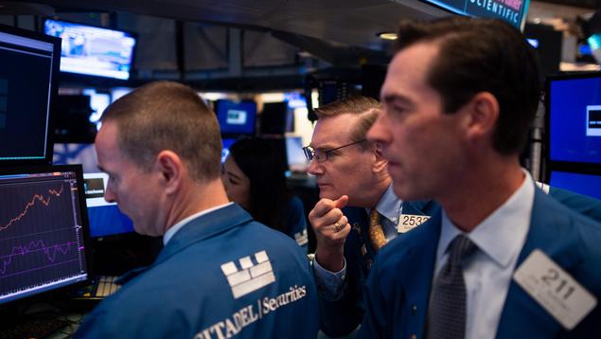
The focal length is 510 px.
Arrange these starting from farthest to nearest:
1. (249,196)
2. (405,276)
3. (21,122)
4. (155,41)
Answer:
(155,41) > (249,196) > (21,122) > (405,276)

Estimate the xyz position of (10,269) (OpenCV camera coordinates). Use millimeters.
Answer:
(-923, 318, 1637)

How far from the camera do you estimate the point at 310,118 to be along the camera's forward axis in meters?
2.95

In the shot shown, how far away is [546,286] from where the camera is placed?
86cm

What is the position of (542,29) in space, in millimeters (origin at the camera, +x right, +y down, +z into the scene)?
(2313, -1333, 4915)

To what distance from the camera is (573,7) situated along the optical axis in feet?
21.9

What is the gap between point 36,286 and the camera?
5.60 feet

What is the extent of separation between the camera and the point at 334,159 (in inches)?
83.2

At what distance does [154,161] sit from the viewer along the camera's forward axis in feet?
3.98

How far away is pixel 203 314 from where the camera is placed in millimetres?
1040

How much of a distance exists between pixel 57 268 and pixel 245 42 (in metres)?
6.45

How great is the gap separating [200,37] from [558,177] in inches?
251

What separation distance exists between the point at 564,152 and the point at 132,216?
6.26ft

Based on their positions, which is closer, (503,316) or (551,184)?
(503,316)

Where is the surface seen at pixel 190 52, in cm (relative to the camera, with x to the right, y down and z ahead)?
(-168, -179, 787)

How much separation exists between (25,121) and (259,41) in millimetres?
6250

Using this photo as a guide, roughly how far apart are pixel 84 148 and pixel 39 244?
3.14ft

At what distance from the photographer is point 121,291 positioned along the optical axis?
104 centimetres

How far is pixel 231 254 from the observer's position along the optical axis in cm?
117

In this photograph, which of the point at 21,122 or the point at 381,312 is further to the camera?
the point at 21,122

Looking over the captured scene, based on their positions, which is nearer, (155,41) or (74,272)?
(74,272)

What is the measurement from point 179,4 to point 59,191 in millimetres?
1087

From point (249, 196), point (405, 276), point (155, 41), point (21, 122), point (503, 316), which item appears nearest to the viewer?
point (503, 316)
